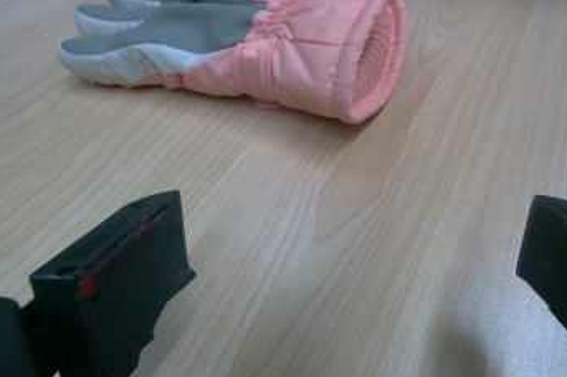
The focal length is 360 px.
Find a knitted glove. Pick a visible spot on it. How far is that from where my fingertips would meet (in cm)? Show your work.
Where the fingertips would meet: pixel (349, 219), depth ≈ 11.4 cm
Knitted glove: pixel (304, 52), depth ≈ 15.3 cm
Forward = object depth - fingertip depth = 15.3 - 11.4 = 3.9 cm
Right of the fingertips ≈ -1.6 cm
Down from the fingertips ≈ -6.9 cm
Distance = sqrt(forward^2 + right^2 + down^2) = sqrt(3.9^2 + (-1.6)^2 + (-6.9)^2) = 8.1 cm
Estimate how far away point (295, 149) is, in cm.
16.8
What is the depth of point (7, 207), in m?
0.158
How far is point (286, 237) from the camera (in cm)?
13.7
